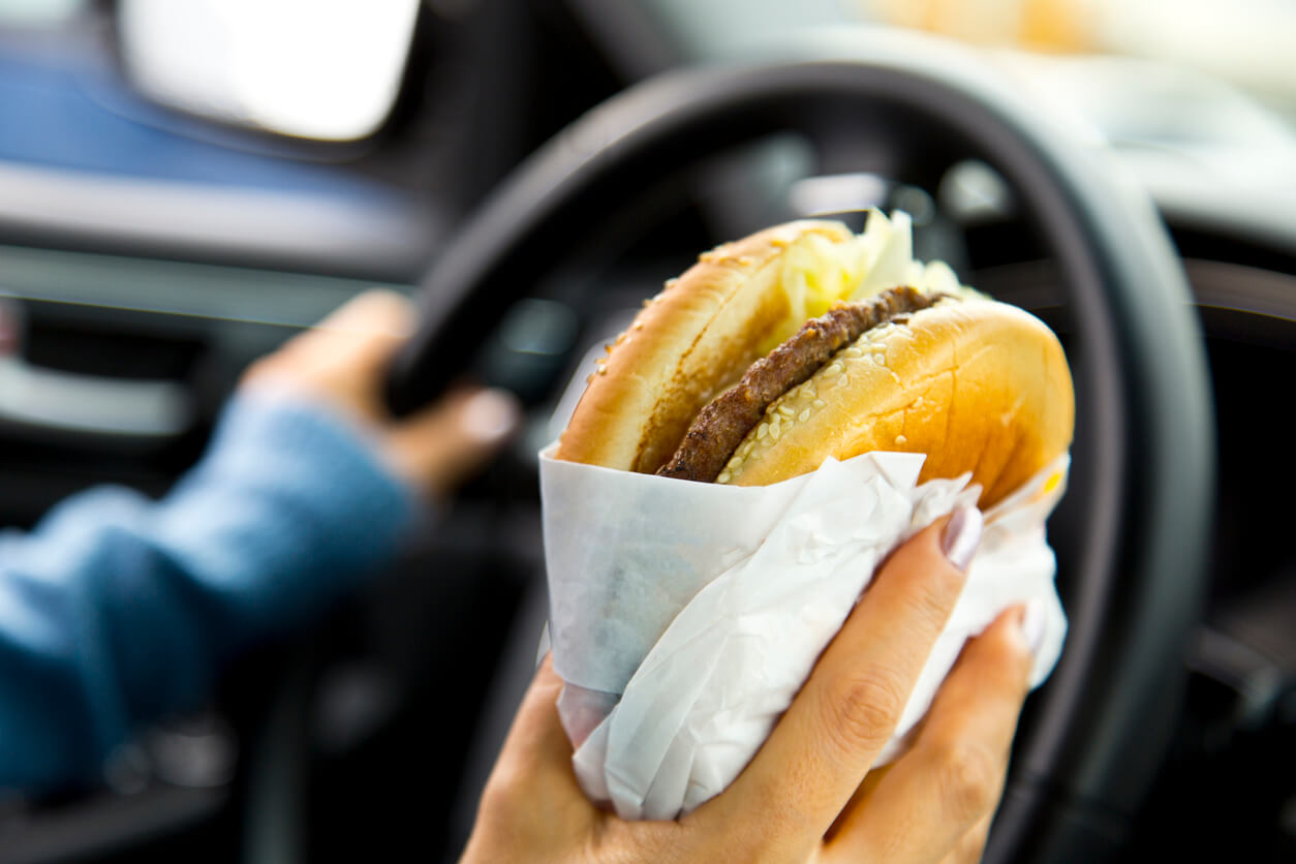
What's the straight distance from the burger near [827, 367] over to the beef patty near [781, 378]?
1.0 cm
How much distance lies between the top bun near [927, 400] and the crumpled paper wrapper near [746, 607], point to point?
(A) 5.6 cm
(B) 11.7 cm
A
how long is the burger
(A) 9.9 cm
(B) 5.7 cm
A
